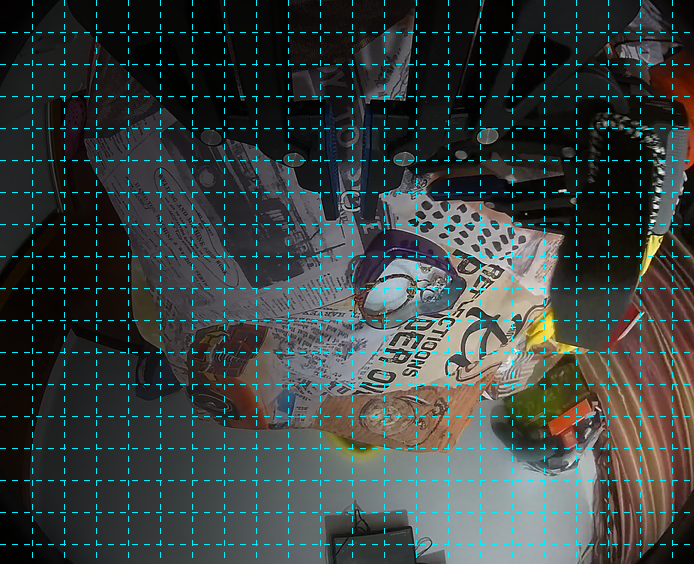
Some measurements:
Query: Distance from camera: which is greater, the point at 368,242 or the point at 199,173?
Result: point at 368,242
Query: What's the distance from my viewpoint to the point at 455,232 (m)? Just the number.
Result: 0.233
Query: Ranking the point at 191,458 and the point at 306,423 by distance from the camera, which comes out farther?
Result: point at 191,458
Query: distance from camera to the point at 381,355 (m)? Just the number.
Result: 0.343
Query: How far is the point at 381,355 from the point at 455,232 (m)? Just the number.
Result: 0.191
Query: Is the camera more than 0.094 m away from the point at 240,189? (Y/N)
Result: Y
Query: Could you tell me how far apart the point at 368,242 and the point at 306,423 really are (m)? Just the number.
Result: 0.671
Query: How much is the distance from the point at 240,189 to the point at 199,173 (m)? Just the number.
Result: 0.034
